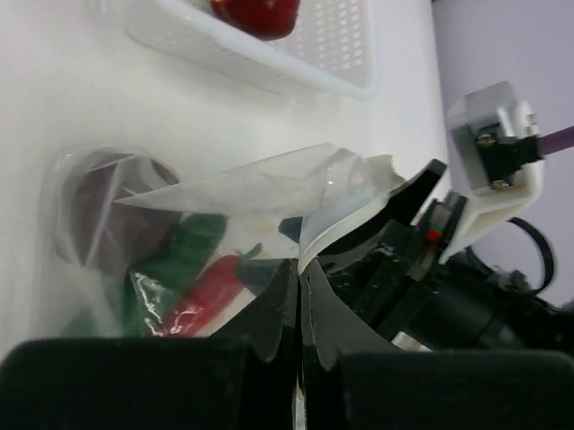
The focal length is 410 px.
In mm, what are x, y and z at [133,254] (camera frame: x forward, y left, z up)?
(313, 118, -31)

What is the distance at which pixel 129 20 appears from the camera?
331 mm

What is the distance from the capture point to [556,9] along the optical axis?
2.238 ft

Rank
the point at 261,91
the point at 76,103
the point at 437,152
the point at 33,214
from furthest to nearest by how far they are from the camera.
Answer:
the point at 437,152, the point at 261,91, the point at 76,103, the point at 33,214

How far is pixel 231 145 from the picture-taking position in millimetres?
402

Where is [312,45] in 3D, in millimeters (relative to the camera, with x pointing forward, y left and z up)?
(463, -30, 194)

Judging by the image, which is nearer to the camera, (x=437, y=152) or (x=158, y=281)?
(x=158, y=281)

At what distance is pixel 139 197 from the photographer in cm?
31.7

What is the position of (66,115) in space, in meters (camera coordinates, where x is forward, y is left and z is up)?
(0.299, 0.162, 0.073)

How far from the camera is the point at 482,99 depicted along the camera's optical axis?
176 mm

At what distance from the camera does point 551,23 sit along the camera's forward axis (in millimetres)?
686

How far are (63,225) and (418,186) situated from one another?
24.3 cm

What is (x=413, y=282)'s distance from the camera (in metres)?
0.178

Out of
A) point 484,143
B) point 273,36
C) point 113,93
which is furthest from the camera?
point 273,36

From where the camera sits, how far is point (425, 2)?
0.794 metres

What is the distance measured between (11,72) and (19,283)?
0.144m

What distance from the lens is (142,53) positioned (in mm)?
349

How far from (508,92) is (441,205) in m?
0.062

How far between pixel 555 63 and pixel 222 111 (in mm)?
615

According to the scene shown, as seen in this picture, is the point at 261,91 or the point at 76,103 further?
the point at 261,91

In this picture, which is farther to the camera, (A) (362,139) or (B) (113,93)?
(A) (362,139)

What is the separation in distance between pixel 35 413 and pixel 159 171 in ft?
1.074
